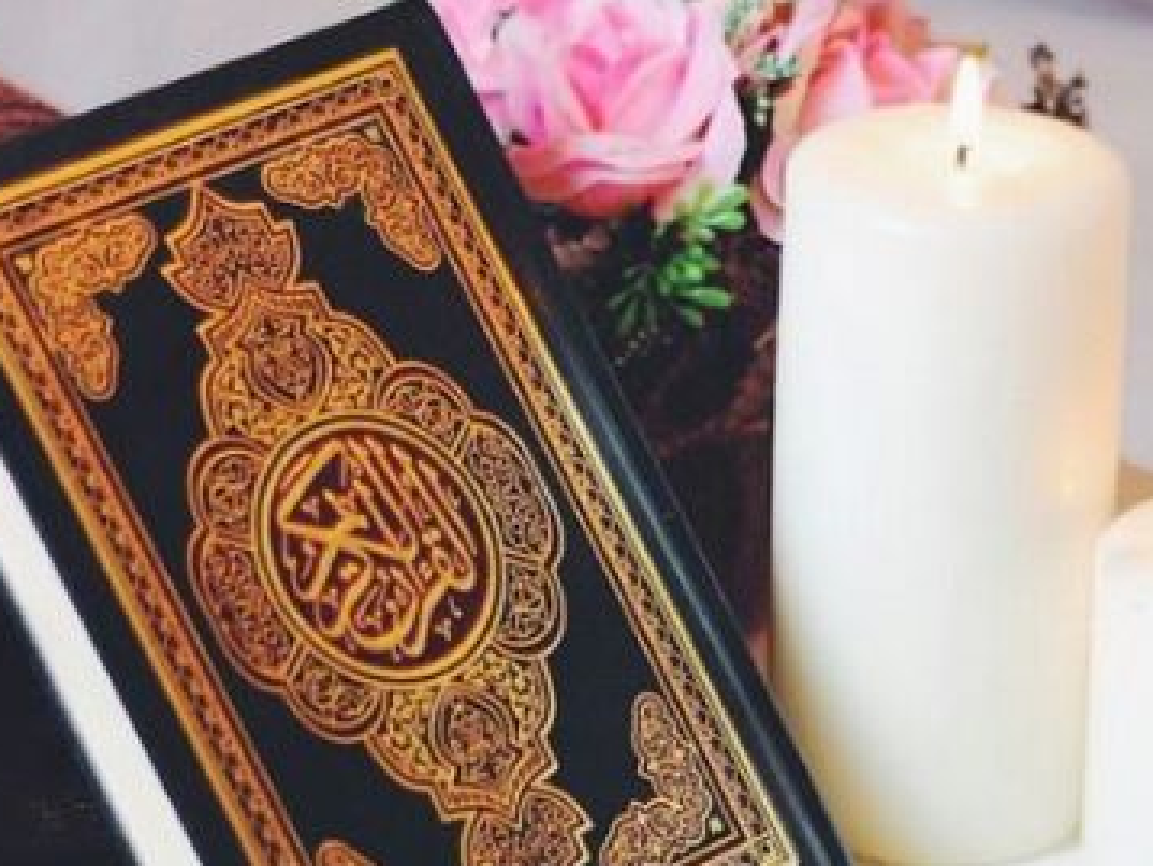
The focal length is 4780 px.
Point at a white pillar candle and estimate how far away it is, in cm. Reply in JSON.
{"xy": [948, 468], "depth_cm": 92.5}
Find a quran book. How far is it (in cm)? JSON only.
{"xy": [343, 561], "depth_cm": 89.8}
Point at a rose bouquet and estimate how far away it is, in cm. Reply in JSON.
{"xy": [681, 143], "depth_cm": 99.5}
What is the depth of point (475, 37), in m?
1.019
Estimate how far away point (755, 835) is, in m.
0.927
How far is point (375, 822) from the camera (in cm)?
88.7
